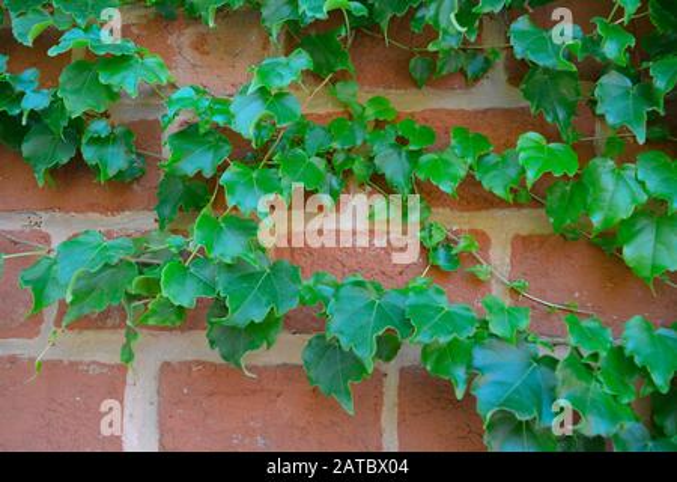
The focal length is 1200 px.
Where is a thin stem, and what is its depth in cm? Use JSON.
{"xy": [519, 291], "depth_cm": 115.5}
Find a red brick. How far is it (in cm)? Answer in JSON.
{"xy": [261, 411], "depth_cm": 116.3}
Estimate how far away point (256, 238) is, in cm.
114.3
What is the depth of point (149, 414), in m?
1.183
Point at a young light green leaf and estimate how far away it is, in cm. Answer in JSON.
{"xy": [364, 318], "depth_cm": 108.1}
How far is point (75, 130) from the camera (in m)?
1.241
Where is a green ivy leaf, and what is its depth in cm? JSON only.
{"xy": [92, 42], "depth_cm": 115.9}
